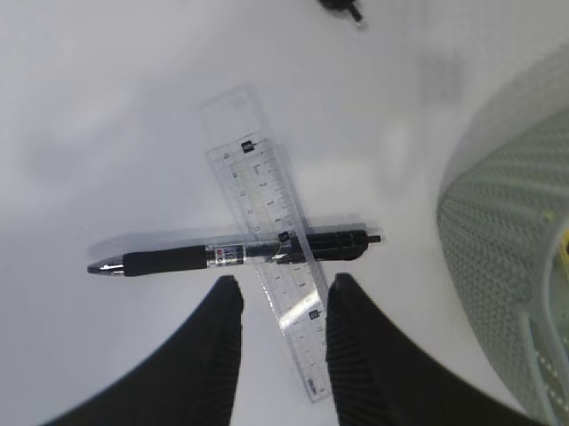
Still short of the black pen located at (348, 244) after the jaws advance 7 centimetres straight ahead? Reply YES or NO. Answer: YES
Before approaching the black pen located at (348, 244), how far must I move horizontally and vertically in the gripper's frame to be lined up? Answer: right: 3.7 centimetres, down: 4.5 centimetres
